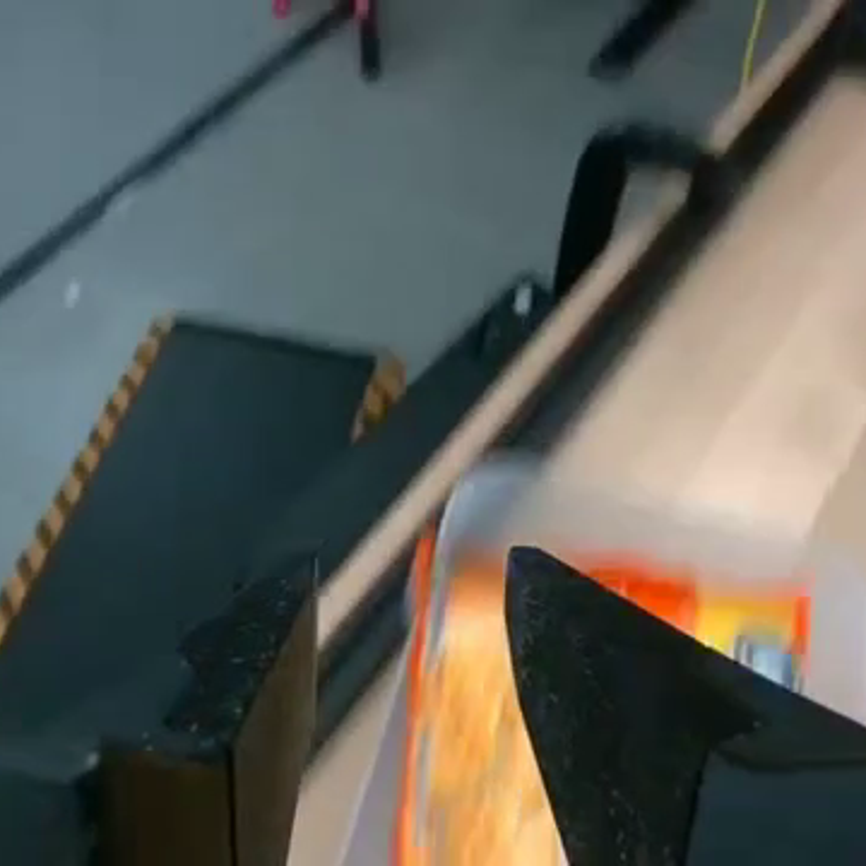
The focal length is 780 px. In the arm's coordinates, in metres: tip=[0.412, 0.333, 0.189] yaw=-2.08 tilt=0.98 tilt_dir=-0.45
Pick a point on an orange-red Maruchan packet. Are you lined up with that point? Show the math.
Orange-red Maruchan packet: at (477, 819)
Spot straight below the gripper: (411, 767)
Gap right in the image ≈ 0.016 m
Gap up in the image ≈ -0.012 m
Image right, in the arm's axes = (cos(yaw), sin(yaw)) = (cos(-2.08), sin(-2.08)) = (-0.487, -0.873)
Image up, in the arm's axes = (-sin(yaw), cos(yaw)) = (0.873, -0.487)
Move = gap right × image right + gap up × image up = 0.016 × (-0.487, -0.873) + (-0.012) × (0.873, -0.487) = (-0.018, -0.008) m
New position = tip + move = (0.412, 0.333) + (-0.018, -0.008) = (0.394, 0.325) m
Length of the move = √((-0.018)² + (-0.008)²) = 0.01970 m
Lined up (within 0.02 m)? 0.01970 < 0.02, so yes
